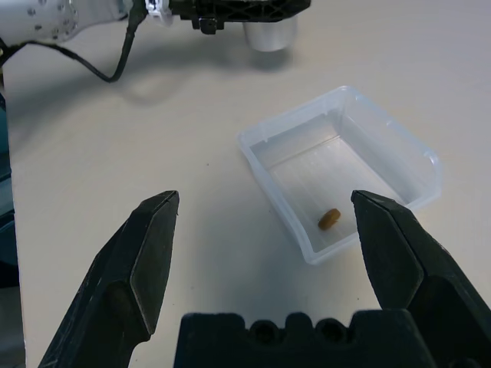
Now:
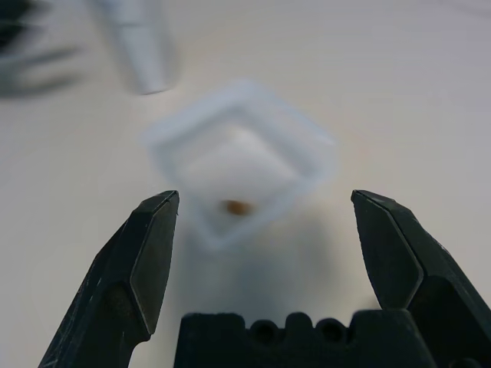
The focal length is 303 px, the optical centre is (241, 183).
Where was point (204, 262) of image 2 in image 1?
[296, 271]
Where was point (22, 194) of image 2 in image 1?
[124, 181]
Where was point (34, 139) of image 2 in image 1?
[132, 128]
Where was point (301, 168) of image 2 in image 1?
[401, 184]
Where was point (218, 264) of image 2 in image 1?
[310, 275]
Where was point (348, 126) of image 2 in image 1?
[457, 143]
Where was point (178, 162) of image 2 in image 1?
[269, 165]
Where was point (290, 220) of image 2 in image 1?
hidden
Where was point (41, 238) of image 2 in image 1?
hidden
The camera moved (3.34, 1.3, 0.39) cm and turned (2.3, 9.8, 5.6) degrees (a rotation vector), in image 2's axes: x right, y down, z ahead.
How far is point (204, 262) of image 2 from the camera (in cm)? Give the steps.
In image 1: (296, 271)
Lens distortion: small
Without the rotation = (296, 271) rotated by (-2.3, -9.8, -5.6) degrees = (253, 279)
Parallax in x = 253 − 204 = 49 px
Pixels from centre = 253 − 241 = 12 px
Depth = (focal length × move right − pixels from centre × move ahead) / parallax = (303 × 3.34 − 12 × 0.39) / 49 = (1012.02 − 4.68) / 49 = 1007.34 / 49 = 20.6 cm
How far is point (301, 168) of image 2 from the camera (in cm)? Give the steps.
In image 1: (401, 184)
Lens distortion: small
Without the rotation = (401, 184) rotated by (-2.3, -9.8, -5.6) degrees = (340, 184)
Parallax in x = 340 − 301 = 39 px
Pixels from centre = 340 − 241 = 99 px
Depth = (focal length × move right − pixels from centre × move ahead) / parallax = (303 × 3.34 − 99 × 0.39) / 39 = (1012.02 − 38.61) / 39 = 973.41 / 39 = 25.0 cm
